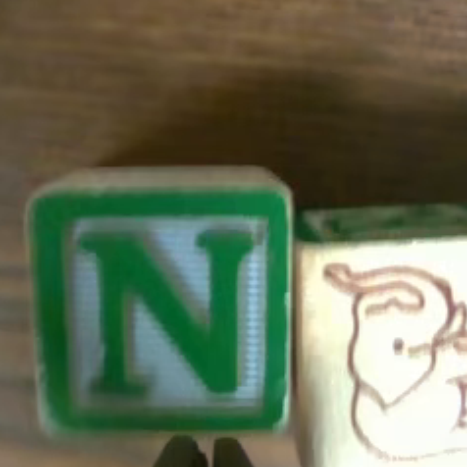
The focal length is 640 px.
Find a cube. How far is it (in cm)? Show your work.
Position in the image: (159, 244)
Edges: (34, 299), (289, 299)
Size in the image = 289 - 34 = 255 px
Real size ≈ 2.9 cm
Depth = focal length × real size / size in the image = 640 × 2.9 / 255 = 7.3 cm
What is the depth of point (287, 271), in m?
0.072
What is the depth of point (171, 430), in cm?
7.5
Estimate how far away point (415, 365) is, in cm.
7.3
